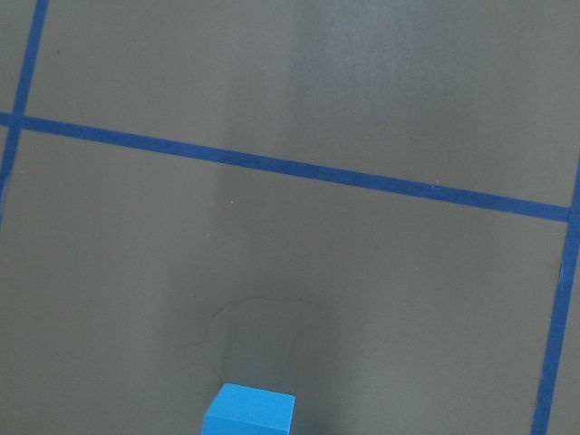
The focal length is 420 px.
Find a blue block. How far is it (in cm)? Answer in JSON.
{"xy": [240, 410], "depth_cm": 25.3}
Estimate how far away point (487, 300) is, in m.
0.281
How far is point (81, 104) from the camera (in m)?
0.308
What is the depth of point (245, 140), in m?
0.298
